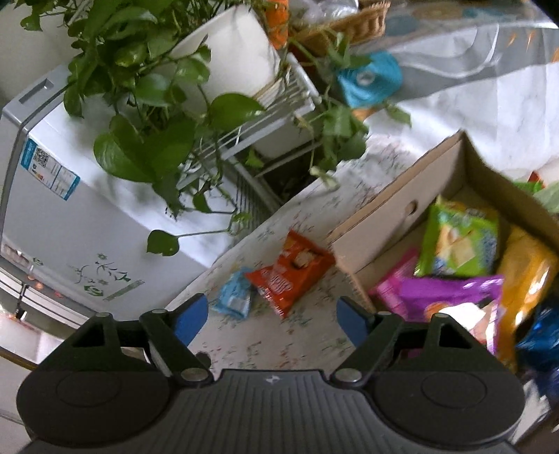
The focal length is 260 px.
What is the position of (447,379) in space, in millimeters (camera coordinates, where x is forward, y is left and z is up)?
(46, -43, -34)

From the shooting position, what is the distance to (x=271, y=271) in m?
0.33

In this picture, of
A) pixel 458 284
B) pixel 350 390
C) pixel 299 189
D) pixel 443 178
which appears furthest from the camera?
pixel 299 189

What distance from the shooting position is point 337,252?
9.40 inches

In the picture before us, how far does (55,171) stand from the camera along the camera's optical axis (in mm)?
257

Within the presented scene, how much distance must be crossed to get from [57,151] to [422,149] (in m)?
0.56

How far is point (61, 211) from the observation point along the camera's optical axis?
31.6 cm

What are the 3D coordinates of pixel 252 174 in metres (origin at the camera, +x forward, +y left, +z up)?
(0.625, 0.046, 0.158)

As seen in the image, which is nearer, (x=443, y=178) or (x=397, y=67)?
(x=443, y=178)

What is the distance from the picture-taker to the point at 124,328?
3.00 inches

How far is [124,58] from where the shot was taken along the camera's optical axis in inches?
6.96

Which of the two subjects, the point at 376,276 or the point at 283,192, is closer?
the point at 376,276

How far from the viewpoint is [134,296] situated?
0.55m

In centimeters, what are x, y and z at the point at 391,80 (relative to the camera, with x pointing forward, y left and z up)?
(30.7, -18.0, 23.9)

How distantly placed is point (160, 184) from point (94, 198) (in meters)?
0.12

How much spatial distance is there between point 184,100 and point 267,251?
0.828ft

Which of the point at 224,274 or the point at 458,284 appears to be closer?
the point at 458,284

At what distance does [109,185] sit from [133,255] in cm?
14.5

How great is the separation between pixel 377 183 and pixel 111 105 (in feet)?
1.51

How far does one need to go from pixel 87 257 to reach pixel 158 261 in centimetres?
15.8

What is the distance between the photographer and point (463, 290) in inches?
5.55

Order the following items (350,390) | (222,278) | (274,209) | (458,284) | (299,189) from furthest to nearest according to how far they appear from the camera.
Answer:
(299,189)
(274,209)
(222,278)
(458,284)
(350,390)

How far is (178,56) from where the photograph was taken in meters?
0.22
